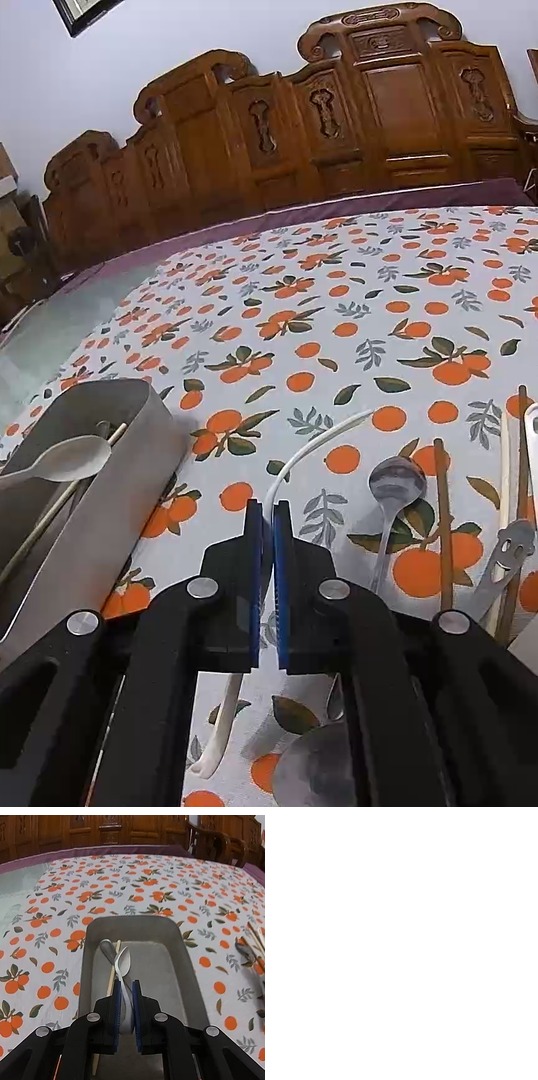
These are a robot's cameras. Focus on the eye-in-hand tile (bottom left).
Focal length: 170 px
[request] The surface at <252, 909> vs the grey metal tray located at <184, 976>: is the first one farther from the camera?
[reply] Yes
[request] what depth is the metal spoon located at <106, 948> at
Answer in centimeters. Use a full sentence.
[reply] The z-distance from the camera to the metal spoon located at <106, 948> is 24.9 centimeters.
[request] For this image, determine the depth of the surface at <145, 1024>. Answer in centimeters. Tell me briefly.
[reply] The depth of the surface at <145, 1024> is 7.5 centimeters.
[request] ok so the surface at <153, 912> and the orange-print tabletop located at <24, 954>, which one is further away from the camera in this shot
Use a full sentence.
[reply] In this photo, of the surface at <153, 912> and the orange-print tabletop located at <24, 954>, the more distant one is the surface at <153, 912>.
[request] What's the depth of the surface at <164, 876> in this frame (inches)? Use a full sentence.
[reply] Relative to the camera, the surface at <164, 876> sits at a depth of 17.3 inches.
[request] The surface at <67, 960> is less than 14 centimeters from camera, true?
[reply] No
